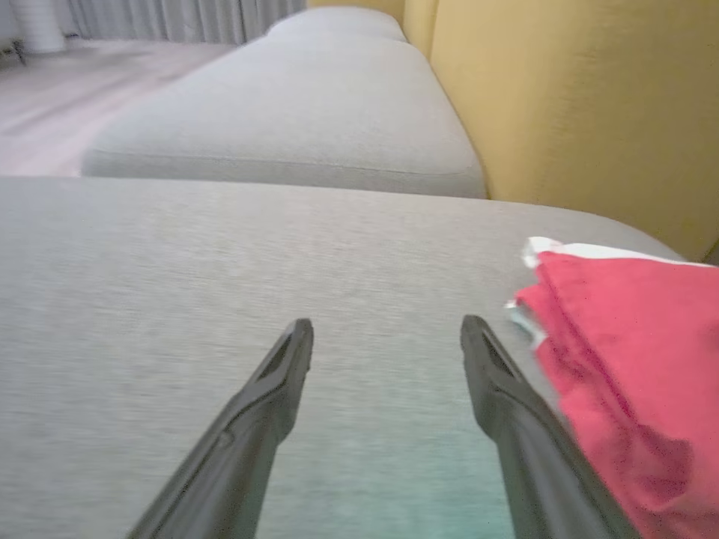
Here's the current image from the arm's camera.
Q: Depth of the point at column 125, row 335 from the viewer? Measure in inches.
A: 6.9 in
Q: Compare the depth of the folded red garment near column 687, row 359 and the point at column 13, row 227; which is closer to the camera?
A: The folded red garment near column 687, row 359
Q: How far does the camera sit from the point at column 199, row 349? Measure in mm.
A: 171 mm
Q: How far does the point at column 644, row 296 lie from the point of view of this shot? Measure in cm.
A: 16.0 cm
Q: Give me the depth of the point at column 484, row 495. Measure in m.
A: 0.127 m
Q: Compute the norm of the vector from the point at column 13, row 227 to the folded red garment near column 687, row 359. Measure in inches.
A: 14.7 in
